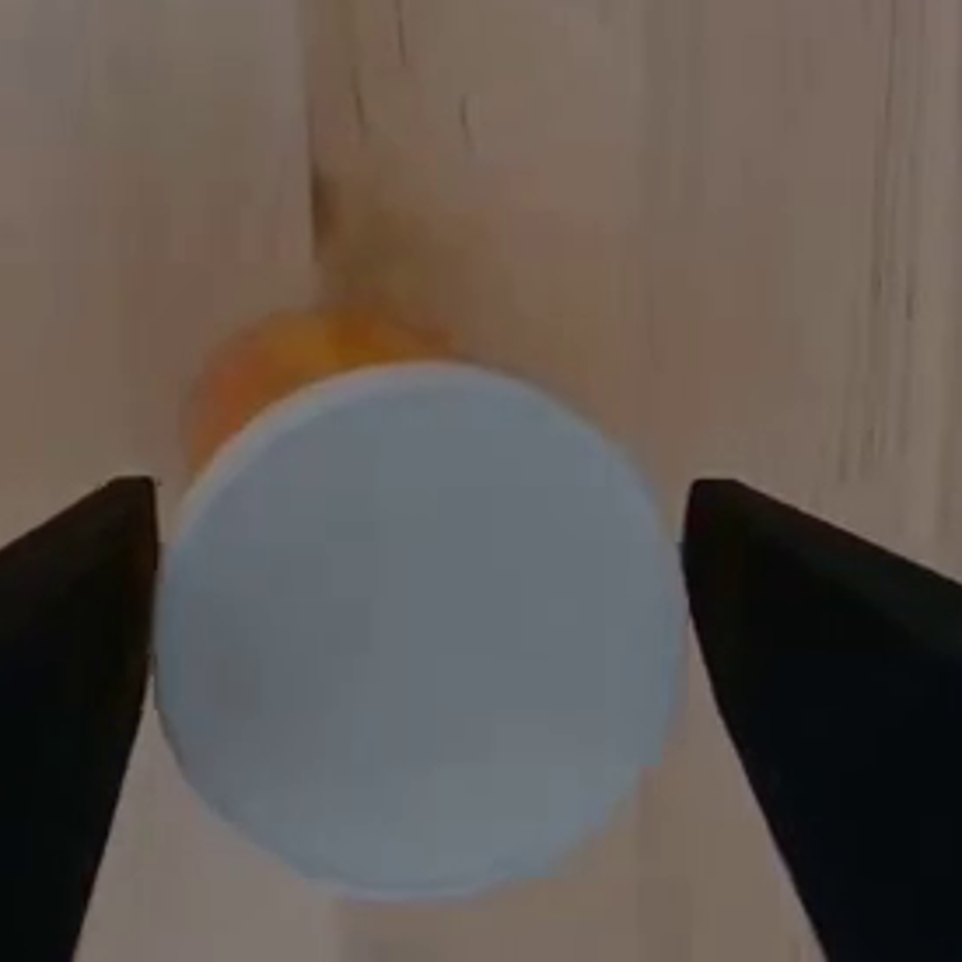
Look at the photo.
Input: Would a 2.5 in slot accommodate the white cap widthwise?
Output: Yes.
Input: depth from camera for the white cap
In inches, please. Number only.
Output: 3.7
